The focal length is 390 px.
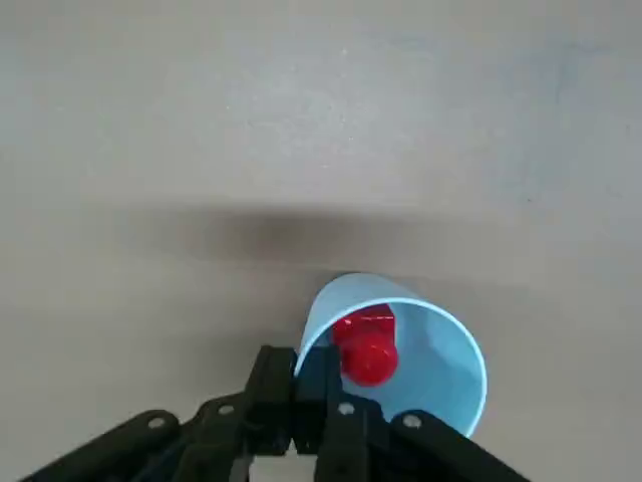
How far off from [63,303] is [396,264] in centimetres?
19.3

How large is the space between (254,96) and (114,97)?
7.3 centimetres

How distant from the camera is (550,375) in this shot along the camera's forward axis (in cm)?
24.0

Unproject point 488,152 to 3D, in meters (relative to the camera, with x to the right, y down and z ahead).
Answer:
(0.091, -0.051, 0.213)

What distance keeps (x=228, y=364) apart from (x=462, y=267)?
0.491 feet

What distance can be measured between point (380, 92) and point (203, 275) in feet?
0.460

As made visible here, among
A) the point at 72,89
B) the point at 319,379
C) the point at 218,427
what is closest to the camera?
the point at 218,427

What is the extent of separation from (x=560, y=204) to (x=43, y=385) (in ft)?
1.054

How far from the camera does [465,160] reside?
0.214 metres

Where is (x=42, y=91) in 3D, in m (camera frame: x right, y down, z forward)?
(-0.146, -0.080, 0.200)

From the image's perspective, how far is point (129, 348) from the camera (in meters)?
0.228

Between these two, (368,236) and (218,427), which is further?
(368,236)

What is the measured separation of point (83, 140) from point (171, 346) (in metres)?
0.124

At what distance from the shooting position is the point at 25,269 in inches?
8.54

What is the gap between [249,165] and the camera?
0.210m

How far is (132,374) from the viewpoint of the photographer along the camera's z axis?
0.756ft

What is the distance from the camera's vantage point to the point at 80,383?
0.231m

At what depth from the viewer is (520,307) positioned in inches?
9.09

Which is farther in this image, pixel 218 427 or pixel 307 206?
pixel 307 206

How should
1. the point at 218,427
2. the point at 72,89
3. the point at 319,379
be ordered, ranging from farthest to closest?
the point at 72,89 → the point at 319,379 → the point at 218,427

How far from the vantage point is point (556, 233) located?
0.223 m

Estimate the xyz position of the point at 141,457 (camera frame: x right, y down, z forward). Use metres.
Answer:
(-0.043, 0.050, 0.090)

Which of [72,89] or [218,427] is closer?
[218,427]
